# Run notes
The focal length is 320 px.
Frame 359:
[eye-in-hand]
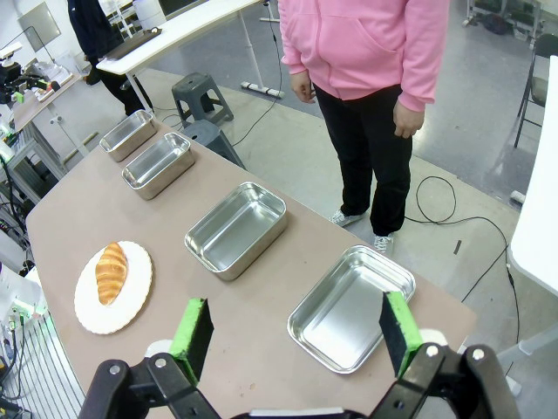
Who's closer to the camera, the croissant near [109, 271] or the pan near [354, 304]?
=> pan
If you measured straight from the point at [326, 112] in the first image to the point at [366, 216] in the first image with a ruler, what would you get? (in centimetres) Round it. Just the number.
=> 74
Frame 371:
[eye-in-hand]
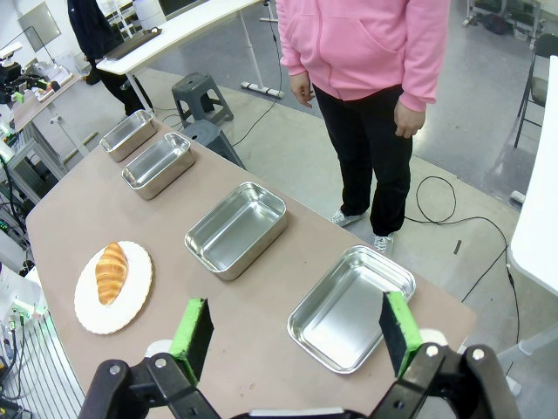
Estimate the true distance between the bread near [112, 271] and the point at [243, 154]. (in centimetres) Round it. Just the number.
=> 172
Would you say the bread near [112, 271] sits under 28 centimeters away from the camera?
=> No.
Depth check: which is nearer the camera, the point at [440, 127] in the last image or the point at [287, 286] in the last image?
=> point at [287, 286] in the last image
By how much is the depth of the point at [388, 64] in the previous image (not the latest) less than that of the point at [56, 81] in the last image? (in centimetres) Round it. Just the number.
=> 104
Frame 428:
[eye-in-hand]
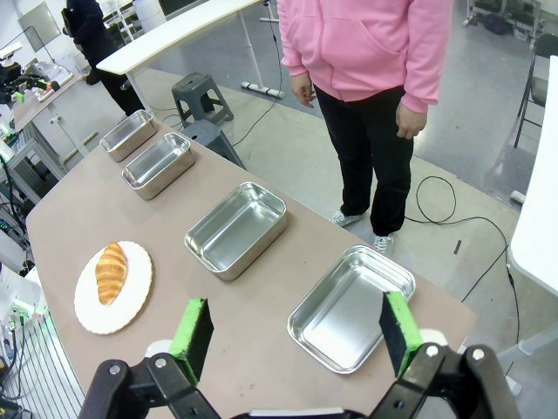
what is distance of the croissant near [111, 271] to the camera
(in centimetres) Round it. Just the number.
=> 59
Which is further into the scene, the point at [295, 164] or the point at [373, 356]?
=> point at [295, 164]
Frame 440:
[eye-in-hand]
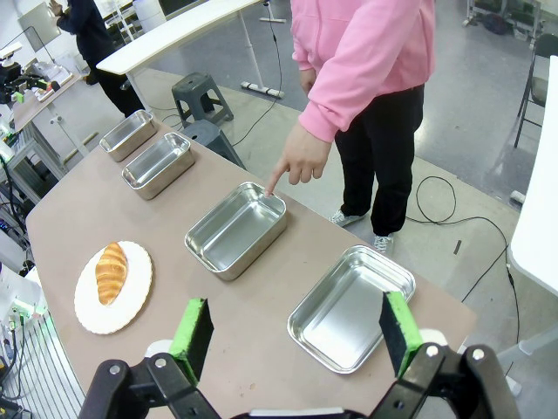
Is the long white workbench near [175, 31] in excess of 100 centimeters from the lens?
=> Yes.
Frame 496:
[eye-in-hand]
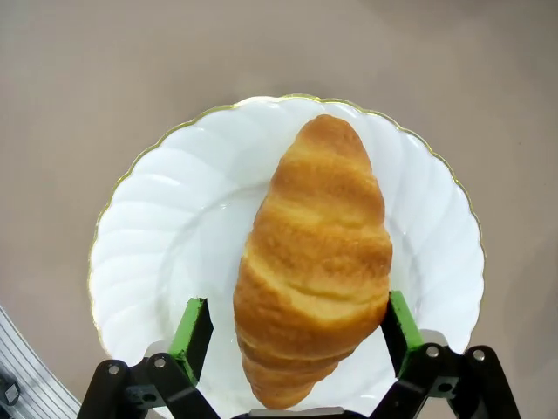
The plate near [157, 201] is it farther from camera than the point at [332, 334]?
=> Yes.
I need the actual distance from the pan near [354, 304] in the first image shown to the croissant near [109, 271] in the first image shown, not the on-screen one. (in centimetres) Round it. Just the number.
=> 49
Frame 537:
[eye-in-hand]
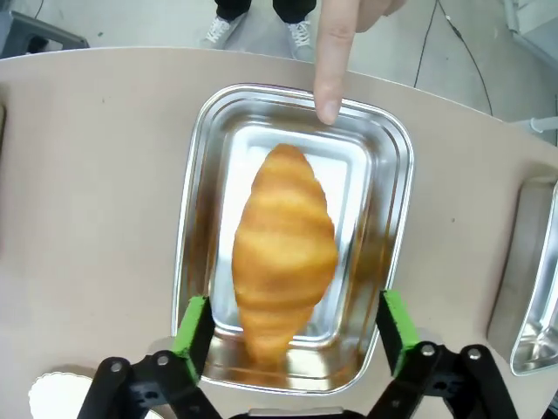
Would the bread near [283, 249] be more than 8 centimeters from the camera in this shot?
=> Yes.
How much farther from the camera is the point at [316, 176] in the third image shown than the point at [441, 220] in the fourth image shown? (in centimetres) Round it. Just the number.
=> 41
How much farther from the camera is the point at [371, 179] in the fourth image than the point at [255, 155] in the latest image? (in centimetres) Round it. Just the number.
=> 118
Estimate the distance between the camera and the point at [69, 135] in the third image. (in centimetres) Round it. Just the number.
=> 197
